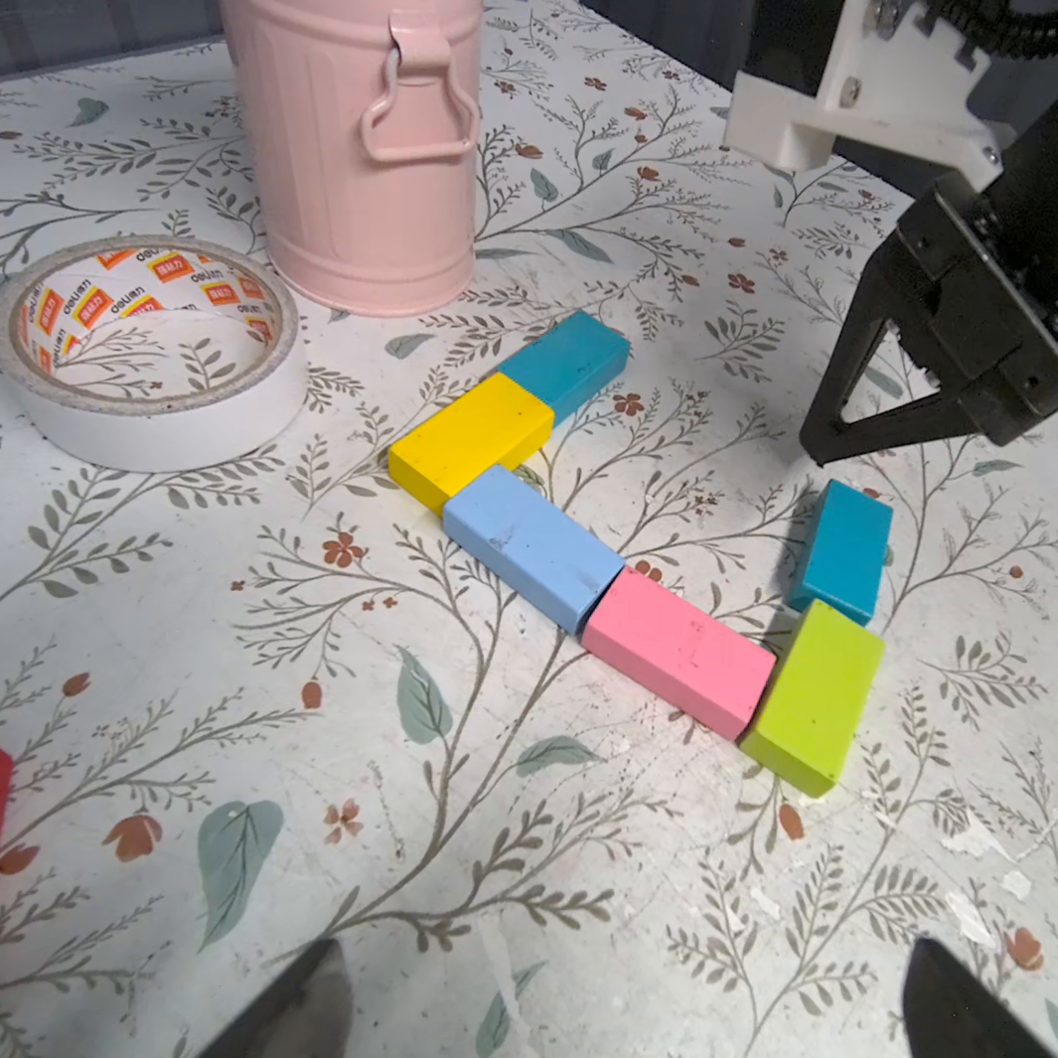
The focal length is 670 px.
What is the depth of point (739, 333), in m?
0.352
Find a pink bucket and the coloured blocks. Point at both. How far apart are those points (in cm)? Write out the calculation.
Pink bucket: pixel (358, 153), depth: about 24.2 cm
Coloured blocks: pixel (679, 657), depth: about 22.0 cm
Offset in the image plane: about 20.5 cm
Depth offset = 24.2 - 22.0 = 2.2 cm
Distance = sqrt(offset in the image plane^2 + depth offset^2) = sqrt(20.5^2 + 2.2^2) = 20.6 cm
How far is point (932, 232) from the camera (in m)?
0.178
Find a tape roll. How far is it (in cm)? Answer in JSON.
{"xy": [157, 422], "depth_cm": 21.3}
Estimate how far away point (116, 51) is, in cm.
38.3
